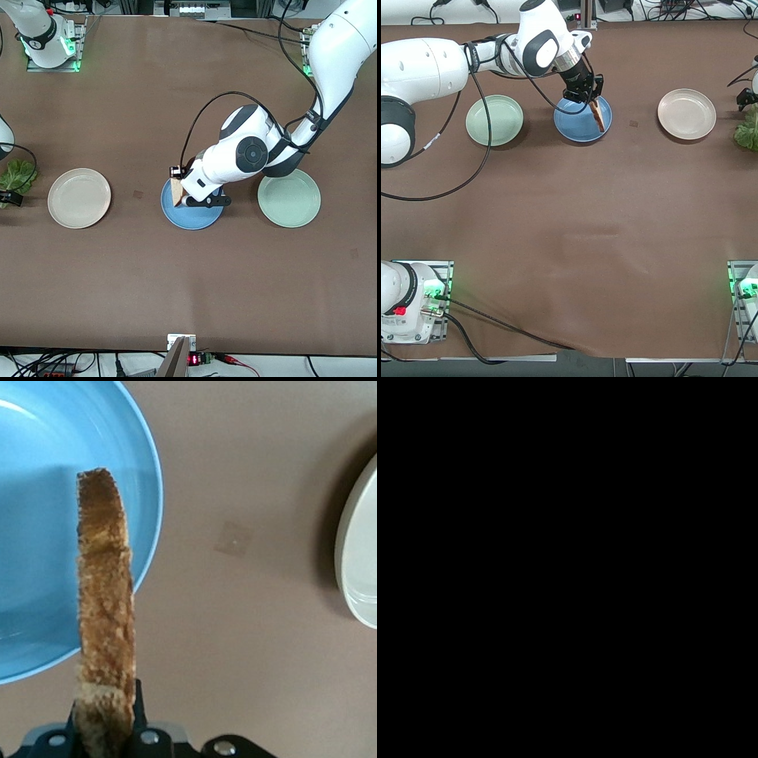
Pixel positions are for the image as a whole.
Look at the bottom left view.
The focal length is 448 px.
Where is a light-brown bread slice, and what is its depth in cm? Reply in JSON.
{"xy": [105, 613], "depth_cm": 11.2}
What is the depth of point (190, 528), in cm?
31.2
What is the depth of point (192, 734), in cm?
38.8
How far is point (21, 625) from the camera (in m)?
0.271
